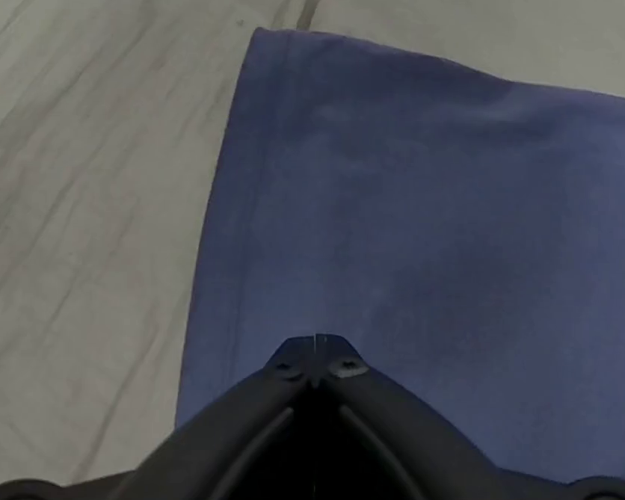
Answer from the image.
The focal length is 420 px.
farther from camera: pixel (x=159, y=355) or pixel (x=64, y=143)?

pixel (x=64, y=143)

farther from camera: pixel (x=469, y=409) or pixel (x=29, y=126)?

pixel (x=29, y=126)

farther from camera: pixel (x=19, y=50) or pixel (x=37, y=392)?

pixel (x=19, y=50)

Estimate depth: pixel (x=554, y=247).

7.0 inches

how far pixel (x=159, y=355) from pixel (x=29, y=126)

5.2 inches

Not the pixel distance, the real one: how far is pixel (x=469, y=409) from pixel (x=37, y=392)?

6.6 inches

